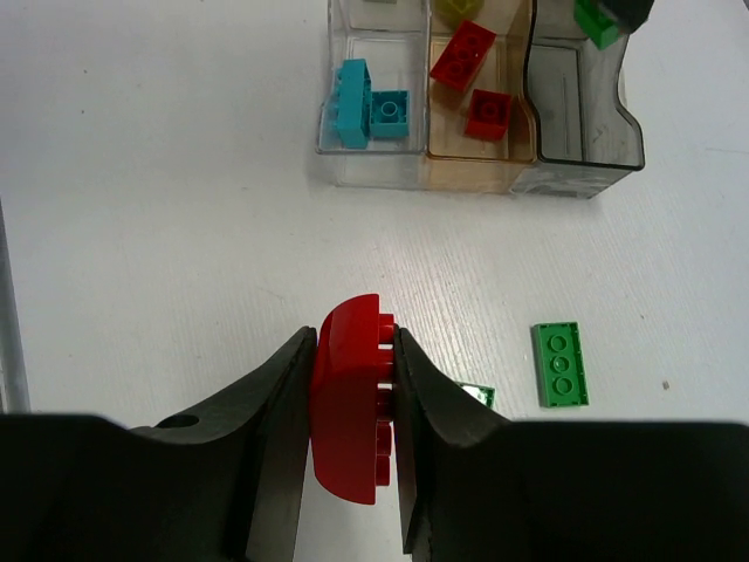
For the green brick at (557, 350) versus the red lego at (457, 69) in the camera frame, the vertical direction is down.
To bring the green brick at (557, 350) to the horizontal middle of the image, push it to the left.
